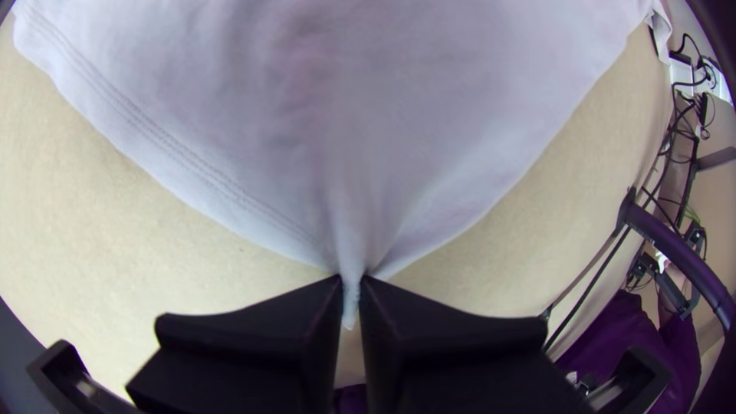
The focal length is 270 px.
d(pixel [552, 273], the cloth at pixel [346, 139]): 20.7 cm.
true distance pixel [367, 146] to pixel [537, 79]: 9.0 cm.
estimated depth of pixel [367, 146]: 9.2 cm.
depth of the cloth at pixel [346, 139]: 8.9 cm.
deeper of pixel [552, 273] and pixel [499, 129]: Pixel [552, 273].
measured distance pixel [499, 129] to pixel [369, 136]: 6.0 cm.
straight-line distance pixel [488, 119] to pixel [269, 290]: 12.0 cm.
